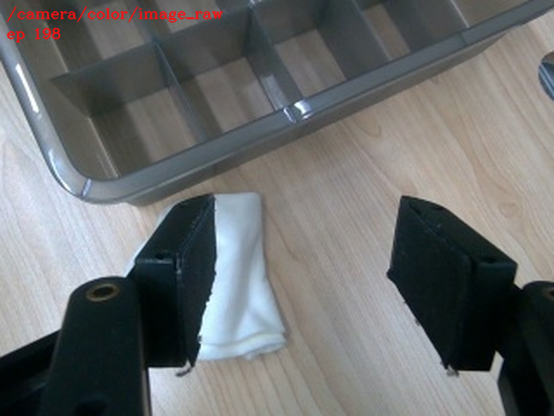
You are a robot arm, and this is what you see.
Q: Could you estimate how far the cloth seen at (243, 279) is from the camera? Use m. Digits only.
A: 0.211
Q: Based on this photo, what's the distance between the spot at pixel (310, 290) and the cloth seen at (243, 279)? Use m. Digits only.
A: 0.050
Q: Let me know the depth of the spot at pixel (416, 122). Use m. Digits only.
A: 0.270
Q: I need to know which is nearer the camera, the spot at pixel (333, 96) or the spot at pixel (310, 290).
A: spot at pixel (333, 96)
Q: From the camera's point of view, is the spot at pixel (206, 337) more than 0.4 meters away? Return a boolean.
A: False
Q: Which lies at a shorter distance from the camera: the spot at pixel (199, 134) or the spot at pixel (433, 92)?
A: spot at pixel (199, 134)
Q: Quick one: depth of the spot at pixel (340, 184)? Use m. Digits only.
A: 0.254
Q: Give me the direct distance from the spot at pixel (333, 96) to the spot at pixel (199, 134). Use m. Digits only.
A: 0.096
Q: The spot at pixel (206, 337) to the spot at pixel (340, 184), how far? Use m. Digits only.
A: 0.129
